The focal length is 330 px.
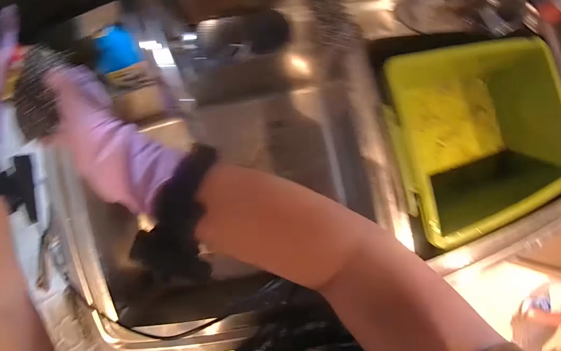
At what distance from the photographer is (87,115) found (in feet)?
0.80

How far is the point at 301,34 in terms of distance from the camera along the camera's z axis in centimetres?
52.7

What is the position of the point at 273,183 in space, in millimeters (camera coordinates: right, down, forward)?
(-5, 5, 227)

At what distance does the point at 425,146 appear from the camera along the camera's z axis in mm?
769

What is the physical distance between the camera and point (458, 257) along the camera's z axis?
515mm

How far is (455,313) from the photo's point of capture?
174mm

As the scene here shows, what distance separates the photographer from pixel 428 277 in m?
0.19

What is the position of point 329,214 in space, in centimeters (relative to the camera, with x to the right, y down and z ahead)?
(3.2, 2.6, 21.5)

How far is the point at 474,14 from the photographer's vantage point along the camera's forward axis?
20.81 inches

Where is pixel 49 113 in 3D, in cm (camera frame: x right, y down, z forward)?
(-22.3, -5.5, 25.2)

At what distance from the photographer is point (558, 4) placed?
461 mm

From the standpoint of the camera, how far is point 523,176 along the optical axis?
2.355 ft
